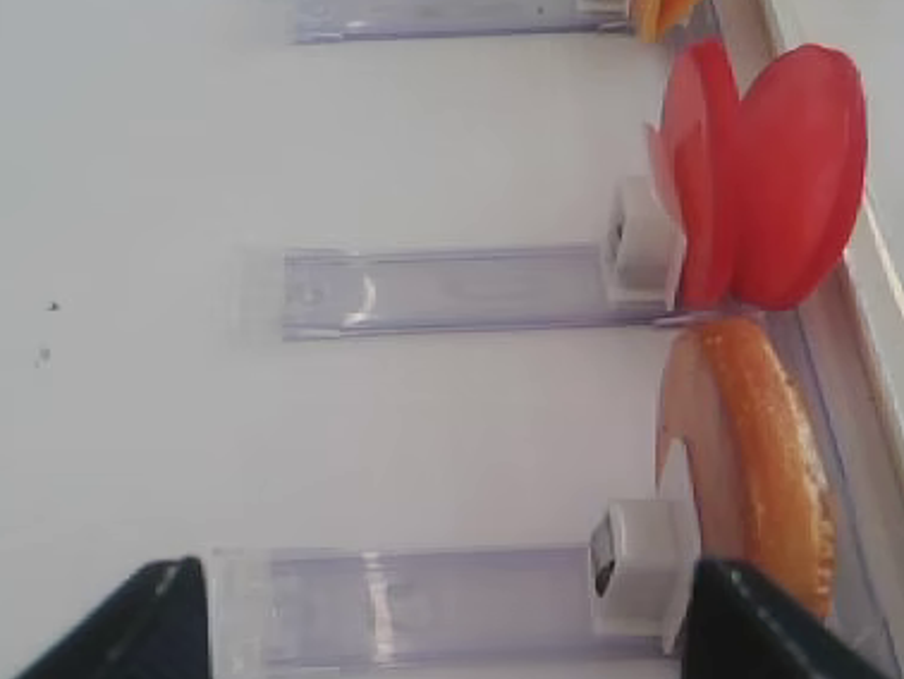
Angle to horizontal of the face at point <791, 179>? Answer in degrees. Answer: 63
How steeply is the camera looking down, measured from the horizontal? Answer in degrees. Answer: 54
